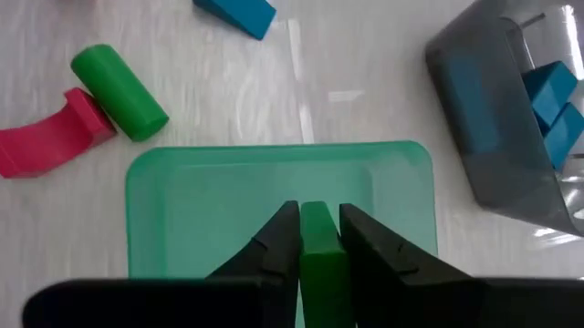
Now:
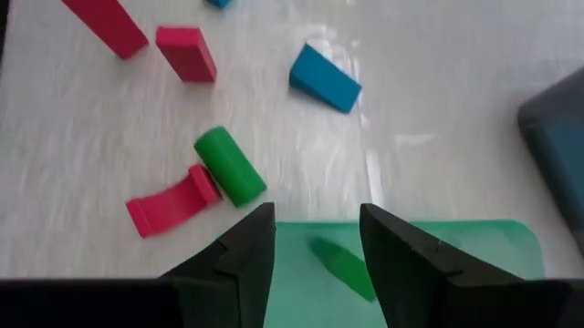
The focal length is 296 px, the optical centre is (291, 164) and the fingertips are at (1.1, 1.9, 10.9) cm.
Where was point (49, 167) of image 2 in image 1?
out of view
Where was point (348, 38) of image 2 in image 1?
out of view
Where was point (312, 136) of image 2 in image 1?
[222, 63]
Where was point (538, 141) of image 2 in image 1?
[442, 75]
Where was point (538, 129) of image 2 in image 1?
[443, 63]
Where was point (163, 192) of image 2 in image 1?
[33, 124]
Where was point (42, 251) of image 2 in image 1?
out of view
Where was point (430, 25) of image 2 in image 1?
out of view
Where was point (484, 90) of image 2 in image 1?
[397, 23]
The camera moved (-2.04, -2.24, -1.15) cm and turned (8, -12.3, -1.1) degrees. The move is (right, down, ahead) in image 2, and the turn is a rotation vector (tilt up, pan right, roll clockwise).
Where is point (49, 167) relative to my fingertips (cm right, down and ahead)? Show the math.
Match in image 1: out of view, so can't triangulate
Depth ≈ 25.5 cm
Right of the camera ≈ -21.1 cm
Down from the camera ≈ 0.2 cm
Offset = (right, down, depth) - fingertips = (-21.1, 0.2, 25.5) - (1.1, 1.9, 10.9) = (-22.2, -1.7, 14.6) cm
Between the fingers? no
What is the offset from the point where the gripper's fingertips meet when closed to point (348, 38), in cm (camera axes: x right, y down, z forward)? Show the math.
Match in image 1: out of view, so can't triangulate
Depth ≈ 28.1 cm
Right of the camera = (x - centre x) × depth / focal length = (348 - 291) × 28.1 / 296 = 5.4 cm
Down from the camera = (y - centre y) × depth / focal length = (38 - 164) × 28.1 / 296 = -12.0 cm
Offset = (right, down, depth) - fingertips = (5.4, -12.0, 28.1) - (1.1, 1.9, 10.9) = (4.3, -13.9, 17.2) cm
Between the fingers? no
